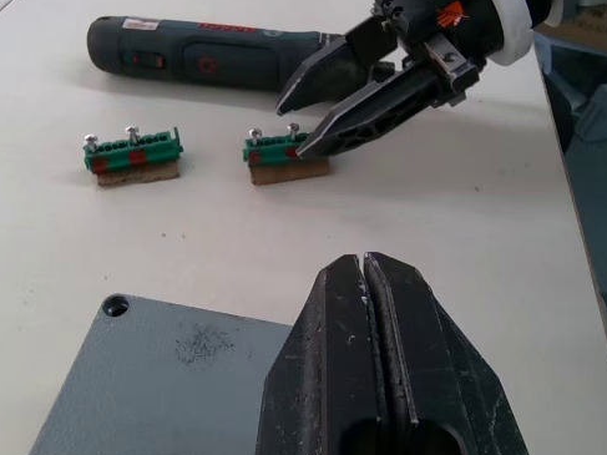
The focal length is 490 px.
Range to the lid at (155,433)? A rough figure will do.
0.13 m
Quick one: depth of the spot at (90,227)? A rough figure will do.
0.24 m
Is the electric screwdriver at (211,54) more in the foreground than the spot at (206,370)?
no
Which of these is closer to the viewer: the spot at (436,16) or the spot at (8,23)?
the spot at (436,16)
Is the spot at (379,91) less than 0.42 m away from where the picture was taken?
yes
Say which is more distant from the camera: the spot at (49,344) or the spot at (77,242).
the spot at (77,242)
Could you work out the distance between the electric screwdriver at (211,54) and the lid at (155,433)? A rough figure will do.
0.22 m
